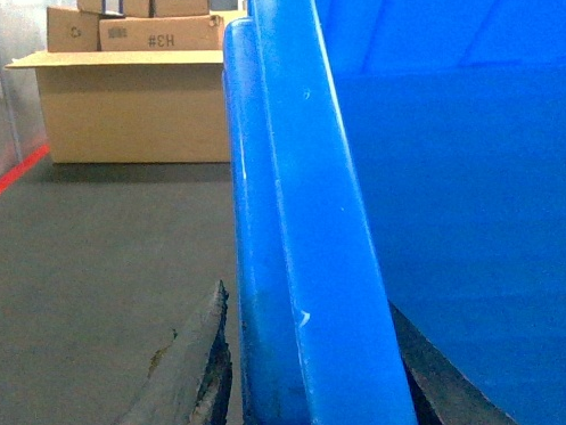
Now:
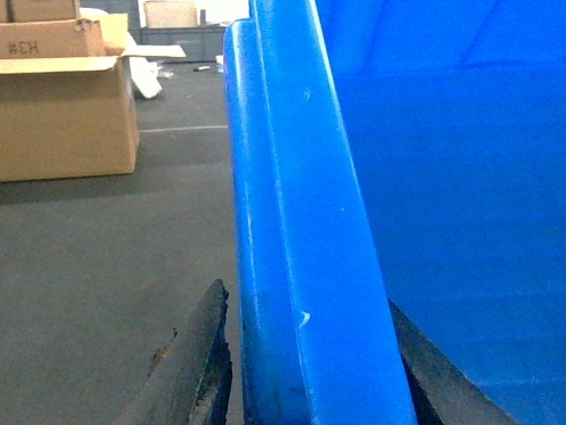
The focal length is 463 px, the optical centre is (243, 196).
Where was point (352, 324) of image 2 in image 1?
on the gripper
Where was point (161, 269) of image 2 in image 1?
hidden
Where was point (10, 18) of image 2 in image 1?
[152, 14]
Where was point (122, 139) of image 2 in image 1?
hidden
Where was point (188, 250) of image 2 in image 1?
hidden
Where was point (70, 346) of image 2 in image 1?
hidden
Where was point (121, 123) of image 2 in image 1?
hidden
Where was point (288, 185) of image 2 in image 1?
moved
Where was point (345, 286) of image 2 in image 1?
on the gripper
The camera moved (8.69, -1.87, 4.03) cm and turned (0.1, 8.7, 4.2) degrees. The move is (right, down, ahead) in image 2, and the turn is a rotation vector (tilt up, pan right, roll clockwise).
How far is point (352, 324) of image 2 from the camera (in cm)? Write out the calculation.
Same point in image 1: it moves with the camera, so can't triangulate
Estimated depth ~ 7.0 cm
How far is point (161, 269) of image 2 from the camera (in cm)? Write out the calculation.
Same point in image 1: hidden, so can't triangulate
Estimated depth ~ 65.9 cm
